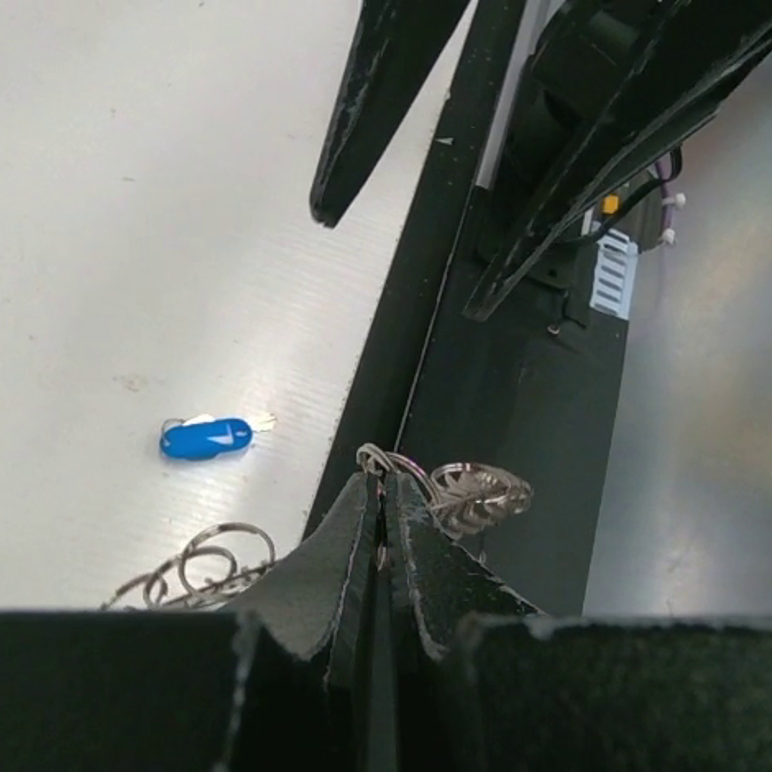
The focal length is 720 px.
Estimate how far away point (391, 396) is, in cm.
42.1
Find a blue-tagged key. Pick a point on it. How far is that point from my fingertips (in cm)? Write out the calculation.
Where the fingertips would meet: at (387, 490), depth ≈ 14.9 cm
Blue-tagged key: at (194, 439), depth ≈ 37.2 cm
Forward = object depth − fingertip depth = 37.2 − 14.9 = 22.3 cm
Right of the fingertips ≈ -10.3 cm
Down from the fingertips ≈ 0.1 cm
Distance = √(forward² + right² + down²) = √(22.3² + (-10.3)² + 0.1²) = 24.6 cm
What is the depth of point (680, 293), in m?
0.50
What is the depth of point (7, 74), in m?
0.43
